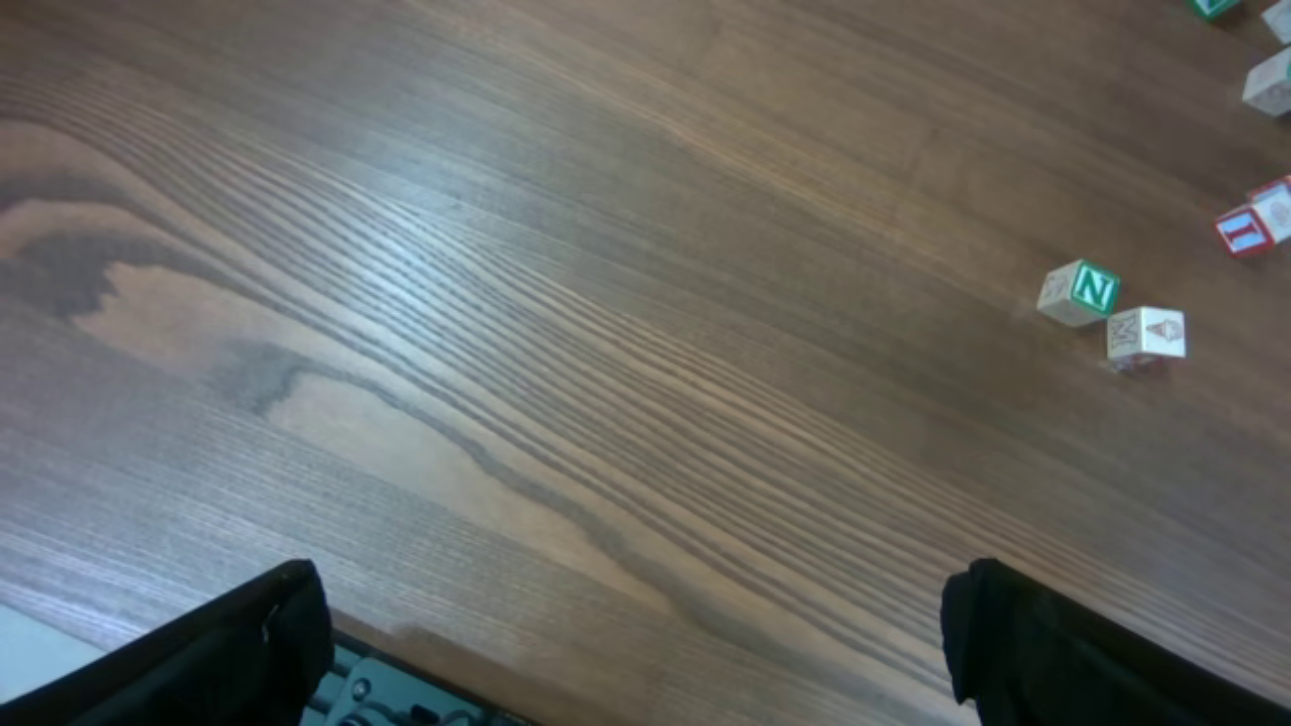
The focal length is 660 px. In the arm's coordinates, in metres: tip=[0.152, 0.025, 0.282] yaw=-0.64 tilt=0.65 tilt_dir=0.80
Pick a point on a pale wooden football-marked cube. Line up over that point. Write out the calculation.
Pale wooden football-marked cube: at (1078, 293)
Going straight down, the gripper lands at: (597, 513)
Error right in the picture ≈ 0.298 m
Error up in the picture ≈ 0.137 m
Picture right, in the arm's axes = (cos(yaw), sin(yaw)) = (cos(-0.64), sin(-0.64)) = (0.802, -0.597)
Picture up, in the arm's axes = (-sin(yaw), cos(yaw)) = (0.597, 0.802)
Move = error right · picture right + error up · picture up = 0.298 · (0.802, -0.597) + 0.137 · (0.597, 0.802) = (0.321, -0.068) m
Target = tip + move = (0.152, 0.025) + (0.321, -0.068) = (0.473, -0.043) m
Length of the move = √(0.321² + (-0.068)²) = 0.328 m
Lined up to begin with (within 0.02 m)? 0.328 ≥ 0.02, so no
